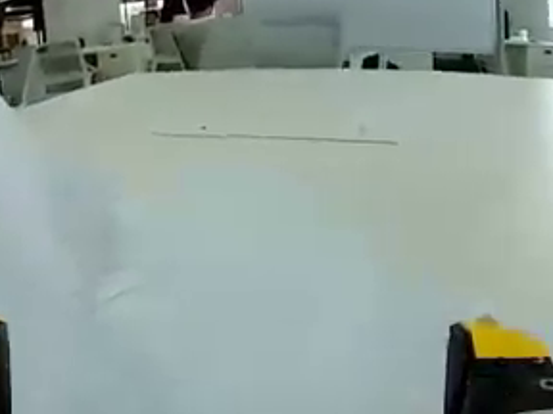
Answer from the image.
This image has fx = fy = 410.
Input: Work out how far pixel (269, 52) is from the camera's viewpoint. I need it in inches. Just the number.
Output: 43.6
Input: Depth to pixel (244, 58), please. I need it in inches. Just the number.
Output: 44.9
Input: is pixel (365, 146) nearer to camera compared to pixel (133, 115)
Output: Yes.
Input: I'd like to know how much farther pixel (530, 181) is than pixel (25, 167) from where the camera is. I need it in inches. Just the number.
Output: 2.7
Input: How much distance separates the camera from pixel (434, 27) (inches)? Just the number.
Output: 45.6
Input: dist pixel (244, 58) to pixel (25, 167) (inches)? Just the number.
Output: 38.9
Input: how far is pixel (365, 146) from pixel (133, 115) in real life
I need it in inches. Just the number.
Output: 14.9
